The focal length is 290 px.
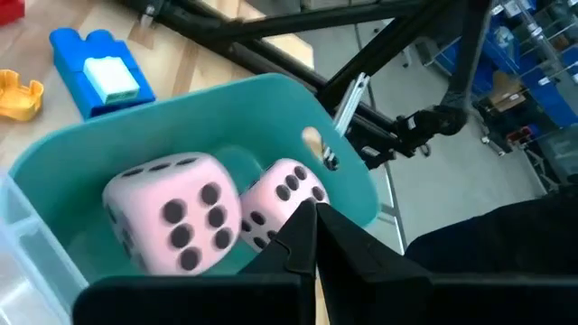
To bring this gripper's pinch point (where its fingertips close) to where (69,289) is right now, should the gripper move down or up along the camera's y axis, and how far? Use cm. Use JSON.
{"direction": "down", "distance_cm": 3.0}

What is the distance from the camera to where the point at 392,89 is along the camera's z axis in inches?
112.91

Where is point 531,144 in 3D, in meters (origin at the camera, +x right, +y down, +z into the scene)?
(3.415, -0.291, 4.105)

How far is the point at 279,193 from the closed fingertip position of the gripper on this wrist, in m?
0.17

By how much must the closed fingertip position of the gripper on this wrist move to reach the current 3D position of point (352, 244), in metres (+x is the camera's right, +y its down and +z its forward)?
(0.005, 0.000, -0.038)

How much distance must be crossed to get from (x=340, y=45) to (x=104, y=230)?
2994mm

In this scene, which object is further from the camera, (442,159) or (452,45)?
(452,45)

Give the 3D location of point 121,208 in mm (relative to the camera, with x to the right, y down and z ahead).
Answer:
(-111, 29, 190)

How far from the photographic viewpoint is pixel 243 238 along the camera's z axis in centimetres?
31.9

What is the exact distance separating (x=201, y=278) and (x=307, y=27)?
433 mm

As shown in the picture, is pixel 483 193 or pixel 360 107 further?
pixel 483 193

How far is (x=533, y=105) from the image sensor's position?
12.418 feet

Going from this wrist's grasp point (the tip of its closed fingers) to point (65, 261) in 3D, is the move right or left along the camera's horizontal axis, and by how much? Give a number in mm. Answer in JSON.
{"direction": "left", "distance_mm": 98}

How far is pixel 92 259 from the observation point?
0.24 m

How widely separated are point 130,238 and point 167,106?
96mm

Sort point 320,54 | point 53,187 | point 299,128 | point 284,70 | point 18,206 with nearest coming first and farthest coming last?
point 18,206
point 53,187
point 299,128
point 284,70
point 320,54

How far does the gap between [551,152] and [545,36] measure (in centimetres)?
151.7

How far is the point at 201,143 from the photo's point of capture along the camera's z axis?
31.3 cm

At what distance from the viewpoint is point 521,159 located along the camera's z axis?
4.53m

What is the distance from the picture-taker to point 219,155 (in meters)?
0.36

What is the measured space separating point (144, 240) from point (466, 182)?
340.0 centimetres

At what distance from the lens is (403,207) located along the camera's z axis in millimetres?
2088

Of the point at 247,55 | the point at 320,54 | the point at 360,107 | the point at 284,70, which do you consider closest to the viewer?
the point at 247,55

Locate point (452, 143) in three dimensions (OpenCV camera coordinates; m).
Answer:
(1.837, -0.254, 3.316)

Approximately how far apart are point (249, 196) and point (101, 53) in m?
0.21

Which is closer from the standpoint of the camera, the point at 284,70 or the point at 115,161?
the point at 115,161

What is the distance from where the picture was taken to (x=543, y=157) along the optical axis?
4035 millimetres
